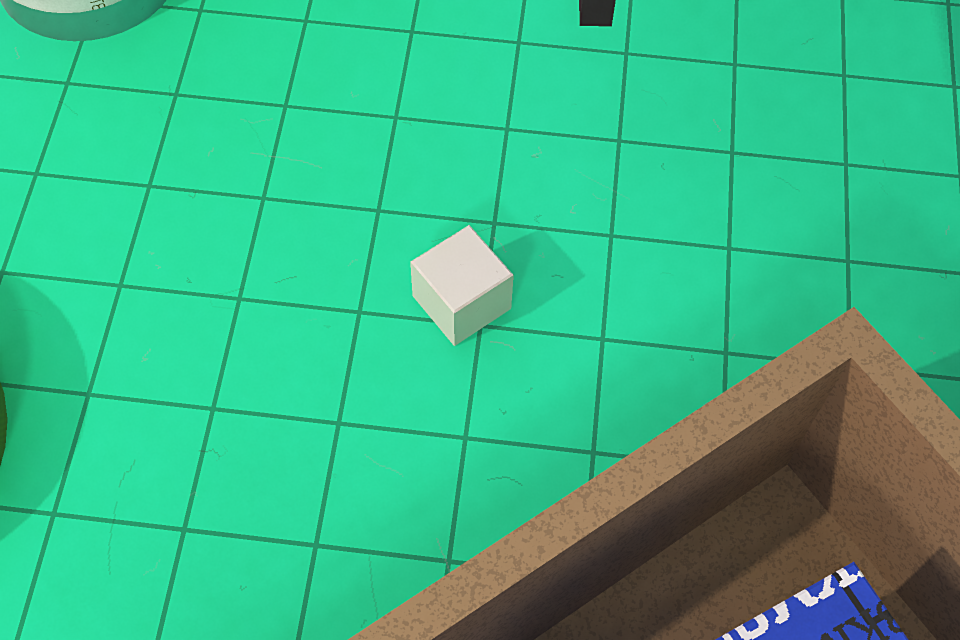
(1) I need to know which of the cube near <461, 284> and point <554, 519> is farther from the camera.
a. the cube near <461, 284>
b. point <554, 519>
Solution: a
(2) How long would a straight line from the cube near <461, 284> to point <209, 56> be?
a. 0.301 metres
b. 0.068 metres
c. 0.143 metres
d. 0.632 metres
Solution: c
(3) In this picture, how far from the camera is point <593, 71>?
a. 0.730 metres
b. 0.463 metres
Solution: b
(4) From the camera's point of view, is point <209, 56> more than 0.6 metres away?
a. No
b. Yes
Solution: a
